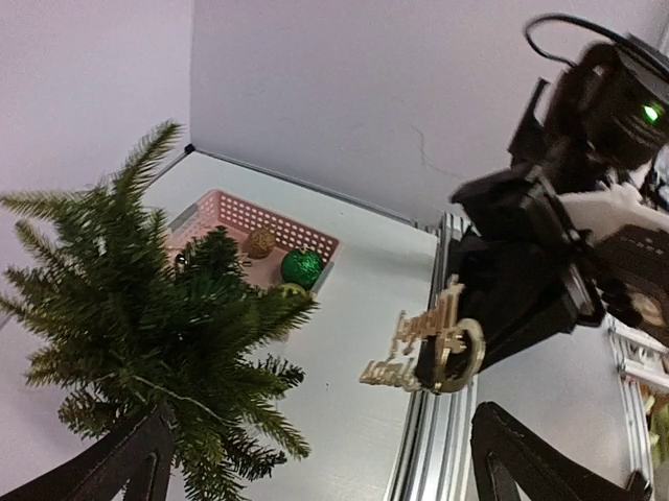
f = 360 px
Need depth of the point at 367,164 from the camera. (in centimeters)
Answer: 86.7 cm
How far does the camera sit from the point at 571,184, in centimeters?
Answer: 16.6 cm
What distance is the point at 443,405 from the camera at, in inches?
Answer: 20.7 in
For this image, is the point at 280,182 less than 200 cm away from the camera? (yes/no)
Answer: yes
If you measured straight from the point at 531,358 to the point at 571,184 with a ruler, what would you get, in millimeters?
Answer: 603 mm
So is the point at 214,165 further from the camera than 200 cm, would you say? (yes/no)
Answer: no
